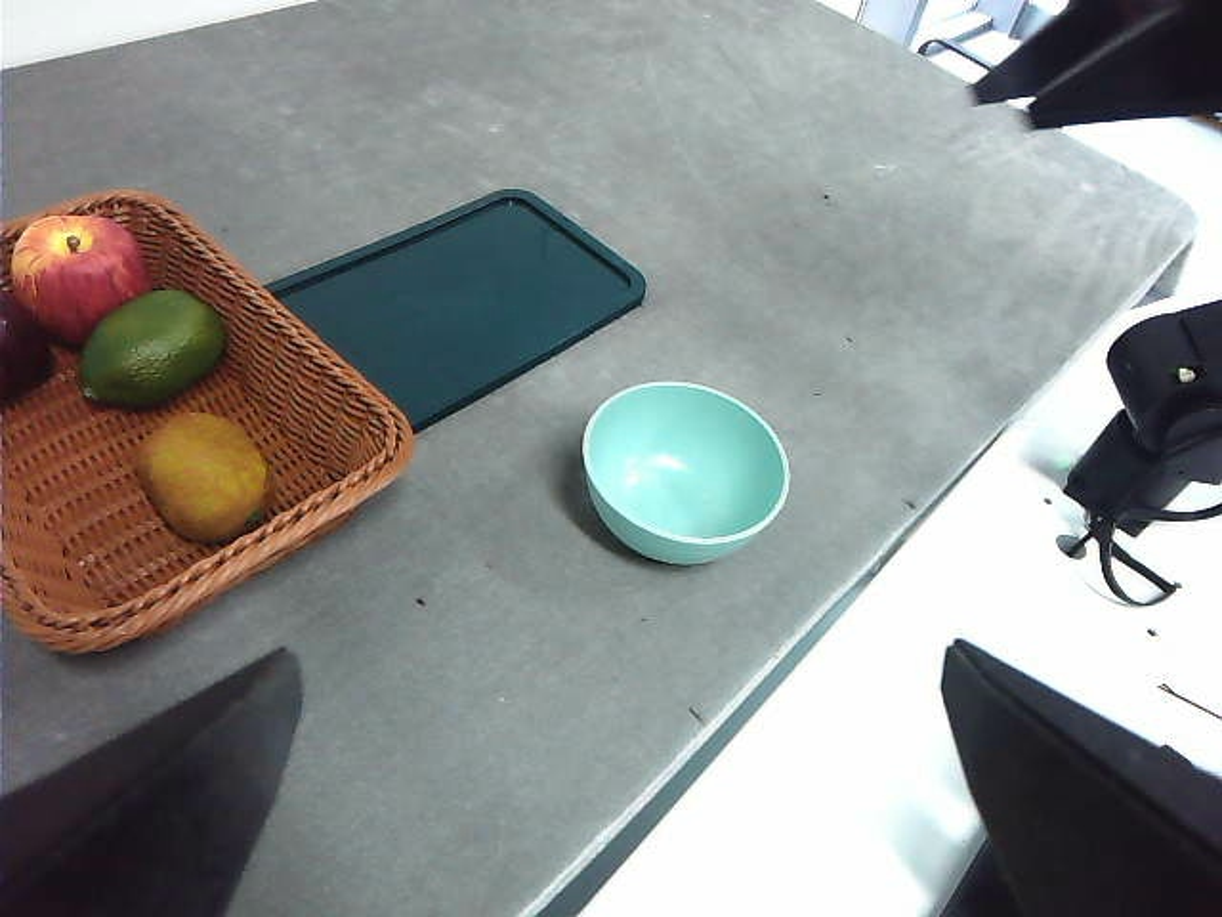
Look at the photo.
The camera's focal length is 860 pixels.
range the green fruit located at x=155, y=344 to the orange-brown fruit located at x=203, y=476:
3.9 inches.
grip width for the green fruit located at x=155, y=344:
2.2 inches.
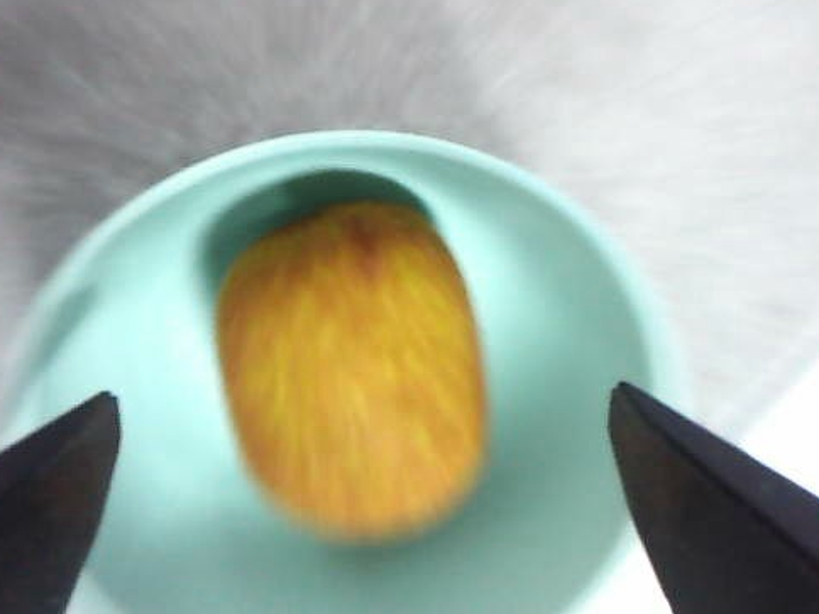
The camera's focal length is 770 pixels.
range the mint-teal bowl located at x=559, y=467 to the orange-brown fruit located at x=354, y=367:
3.2 inches.
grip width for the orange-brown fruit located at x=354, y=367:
2.0 inches.
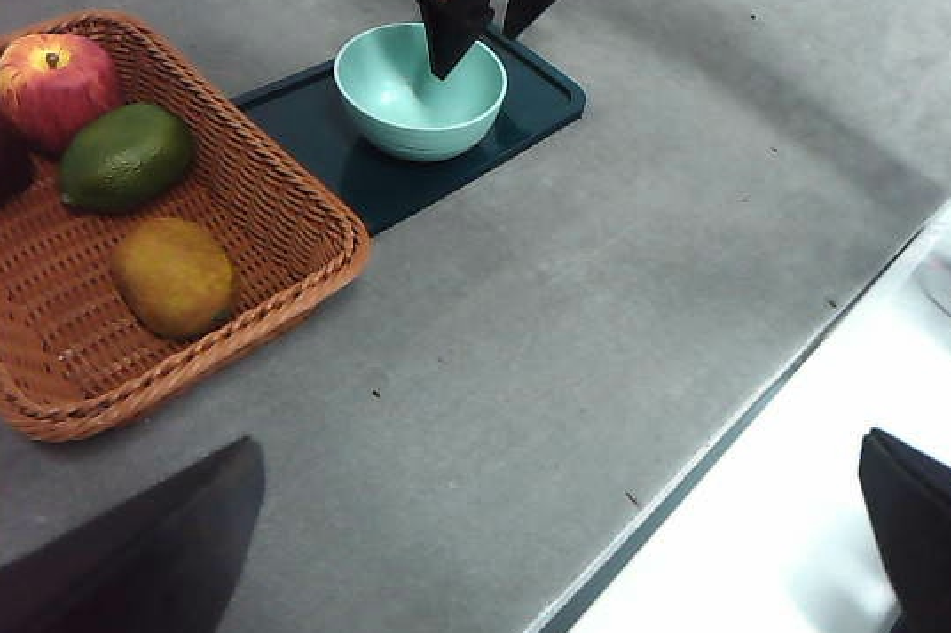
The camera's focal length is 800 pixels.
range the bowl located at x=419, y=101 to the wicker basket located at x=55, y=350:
11.9 inches.
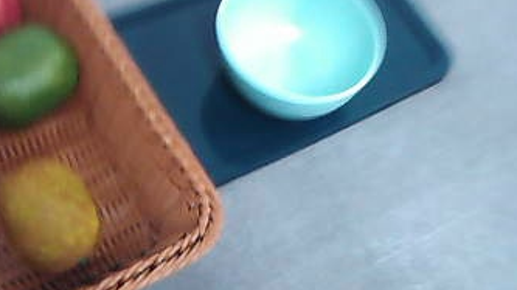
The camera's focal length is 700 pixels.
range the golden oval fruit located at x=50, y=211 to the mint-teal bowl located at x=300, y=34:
10.2 inches.
